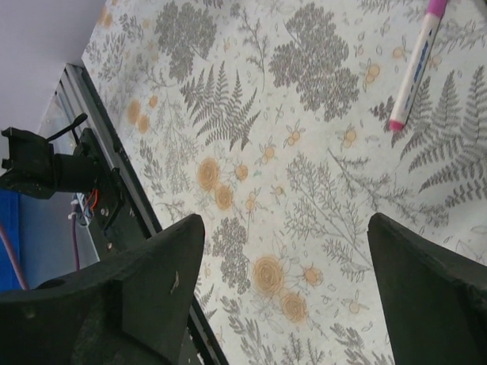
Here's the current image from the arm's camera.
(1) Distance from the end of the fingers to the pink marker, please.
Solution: Around 185 mm
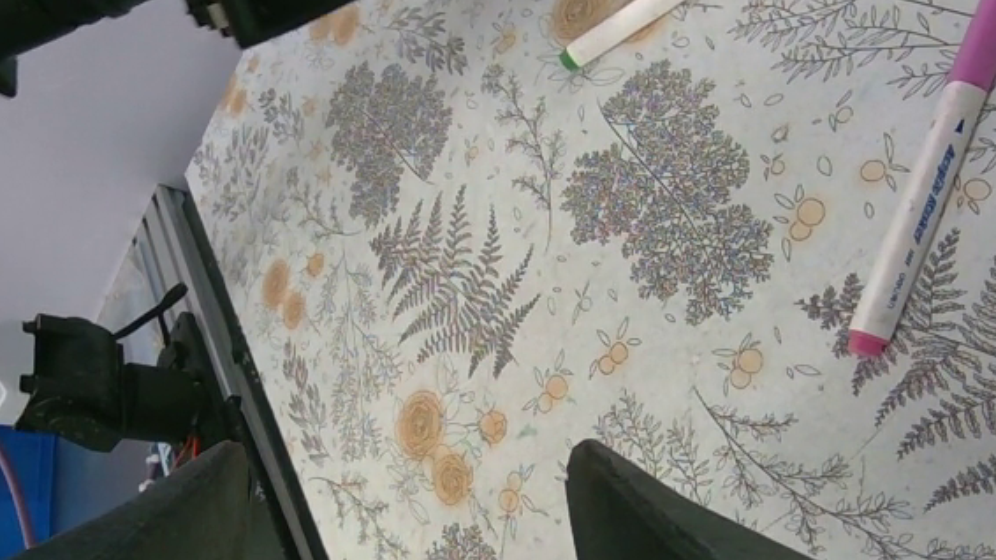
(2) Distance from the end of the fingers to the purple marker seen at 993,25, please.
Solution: Around 246 mm
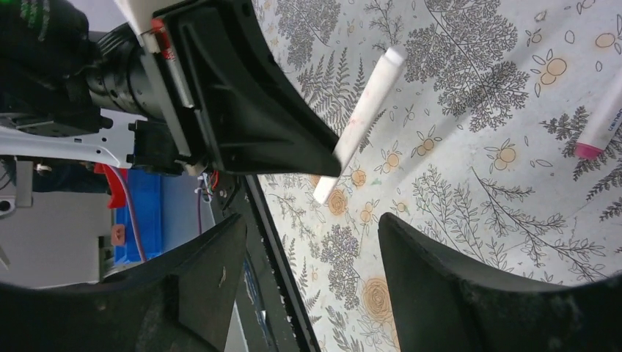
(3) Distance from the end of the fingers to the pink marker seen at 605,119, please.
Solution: Around 167 mm
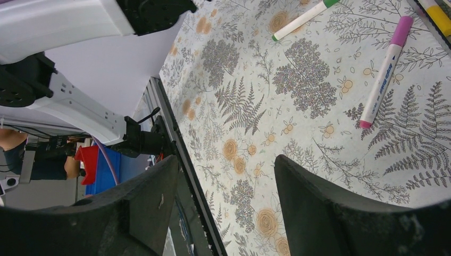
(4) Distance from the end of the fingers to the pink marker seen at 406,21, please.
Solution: Around 250 mm
